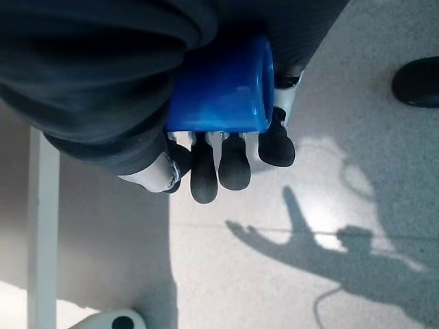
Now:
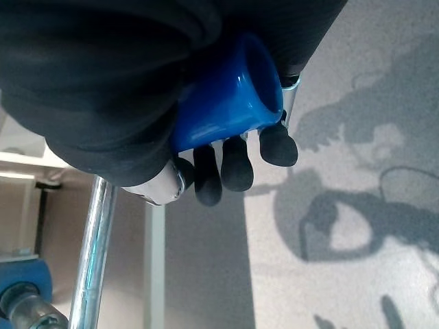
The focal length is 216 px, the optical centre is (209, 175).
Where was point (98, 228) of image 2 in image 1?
moved
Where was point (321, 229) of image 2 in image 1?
hidden
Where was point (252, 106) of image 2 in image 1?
moved
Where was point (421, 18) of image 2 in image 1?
out of view
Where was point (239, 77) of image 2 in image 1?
moved
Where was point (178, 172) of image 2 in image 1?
on the gripper
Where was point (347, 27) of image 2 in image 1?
out of view
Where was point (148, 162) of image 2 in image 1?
on the gripper
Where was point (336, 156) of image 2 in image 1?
hidden
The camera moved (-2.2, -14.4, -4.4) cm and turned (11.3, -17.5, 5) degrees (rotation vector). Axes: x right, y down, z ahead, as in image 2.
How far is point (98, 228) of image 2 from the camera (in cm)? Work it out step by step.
Same point in image 1: it moved, so can't triangulate
Estimated depth ≈ 9.5 cm
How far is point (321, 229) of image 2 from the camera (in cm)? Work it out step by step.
Same point in image 1: hidden, so can't triangulate
Estimated depth ≈ 36.2 cm
